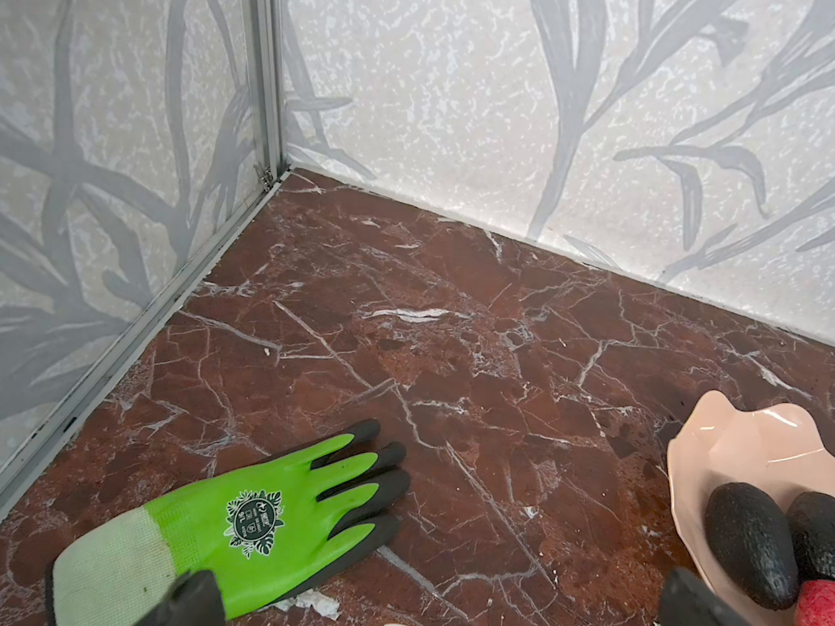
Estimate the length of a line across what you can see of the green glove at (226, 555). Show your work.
Physical span ~ 9.2 cm
Edge pixels: (198, 482), (248, 612)
Span in the image = sqrt((248 - 198)**2 + (612 - 482)**2) = 139 px
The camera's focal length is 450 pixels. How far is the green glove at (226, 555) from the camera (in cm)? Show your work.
Depth = focal length * physical span / span in the image = 450 * 9.2 / 139 = 29.8 cm
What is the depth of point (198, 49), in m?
0.460
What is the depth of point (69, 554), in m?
0.285
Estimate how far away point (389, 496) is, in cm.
35.4
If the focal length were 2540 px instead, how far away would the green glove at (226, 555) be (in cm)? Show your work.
Depth = focal length * physical span / span in the image = 2540 * 9.2 / 139 = 168.1 cm
